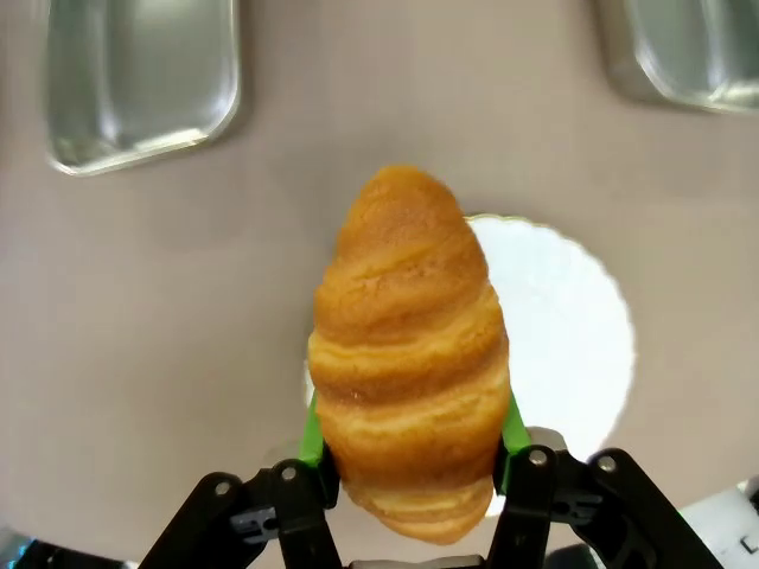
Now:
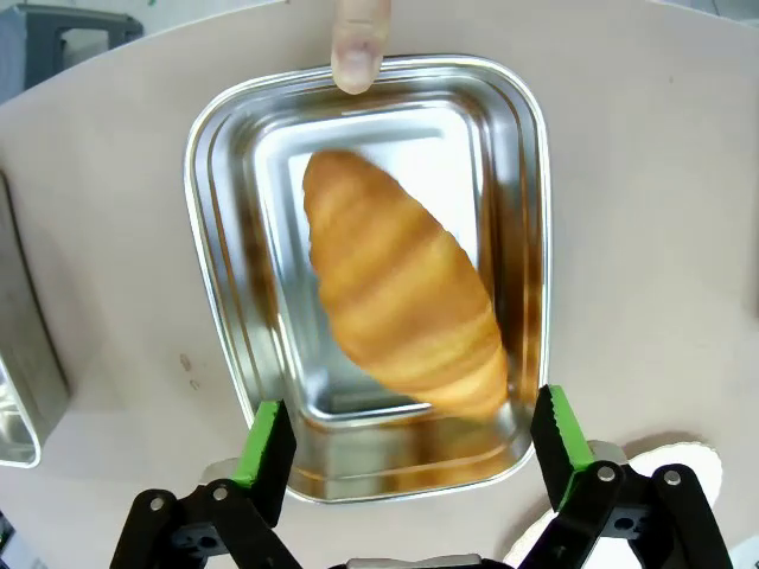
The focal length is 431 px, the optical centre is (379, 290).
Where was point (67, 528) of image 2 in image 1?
out of view
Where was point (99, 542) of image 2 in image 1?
out of view
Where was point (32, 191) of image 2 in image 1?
out of view
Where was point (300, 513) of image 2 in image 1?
[104, 276]
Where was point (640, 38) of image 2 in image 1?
out of view
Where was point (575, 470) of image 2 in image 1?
on the gripper
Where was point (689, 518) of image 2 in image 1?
on the gripper
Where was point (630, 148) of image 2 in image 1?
out of view
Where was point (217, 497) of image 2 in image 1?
on the gripper
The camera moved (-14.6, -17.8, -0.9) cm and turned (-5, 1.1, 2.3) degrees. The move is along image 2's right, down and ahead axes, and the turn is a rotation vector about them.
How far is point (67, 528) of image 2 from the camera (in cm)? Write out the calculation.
In image 1: out of view, so can't triangulate
Depth by eye ≈ 27.9 cm
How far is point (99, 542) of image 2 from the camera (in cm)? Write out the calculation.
In image 1: out of view, so can't triangulate
Depth by eye ≈ 28.4 cm
